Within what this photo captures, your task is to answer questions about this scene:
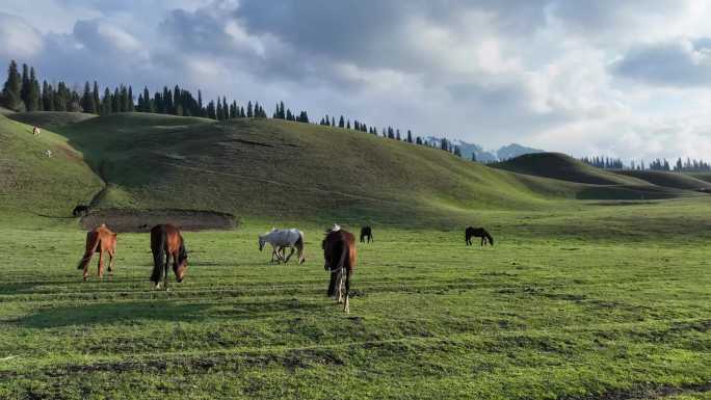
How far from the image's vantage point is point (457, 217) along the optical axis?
209 ft

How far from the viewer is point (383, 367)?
10578 mm

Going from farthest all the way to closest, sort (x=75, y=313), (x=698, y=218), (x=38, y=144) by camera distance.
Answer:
(x=38, y=144)
(x=698, y=218)
(x=75, y=313)

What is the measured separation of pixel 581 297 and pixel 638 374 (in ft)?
25.6

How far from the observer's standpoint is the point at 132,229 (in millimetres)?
50688

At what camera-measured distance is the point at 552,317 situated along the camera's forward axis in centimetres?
1499

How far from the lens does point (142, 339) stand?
1194cm

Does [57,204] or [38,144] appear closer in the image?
[57,204]

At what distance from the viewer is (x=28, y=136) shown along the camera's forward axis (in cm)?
7944

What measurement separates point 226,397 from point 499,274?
57.0ft

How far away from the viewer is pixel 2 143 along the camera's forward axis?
72000 millimetres

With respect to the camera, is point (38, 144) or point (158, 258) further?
point (38, 144)

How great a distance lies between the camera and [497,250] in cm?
3631

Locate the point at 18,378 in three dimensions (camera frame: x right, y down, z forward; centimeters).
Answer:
(-626, 332, 919)

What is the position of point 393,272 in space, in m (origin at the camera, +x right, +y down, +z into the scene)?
(1.81, 3.47, 23.59)

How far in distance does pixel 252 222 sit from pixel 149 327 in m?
45.9

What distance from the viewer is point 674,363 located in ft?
37.2

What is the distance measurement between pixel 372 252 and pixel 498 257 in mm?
8111

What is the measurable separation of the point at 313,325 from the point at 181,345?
337cm

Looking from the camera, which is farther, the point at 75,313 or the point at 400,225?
the point at 400,225

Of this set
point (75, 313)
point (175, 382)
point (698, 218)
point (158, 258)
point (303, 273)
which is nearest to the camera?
point (175, 382)

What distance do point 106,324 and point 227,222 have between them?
1743 inches

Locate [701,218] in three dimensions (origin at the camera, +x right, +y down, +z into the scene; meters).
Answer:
(37.64, 2.04, 53.88)
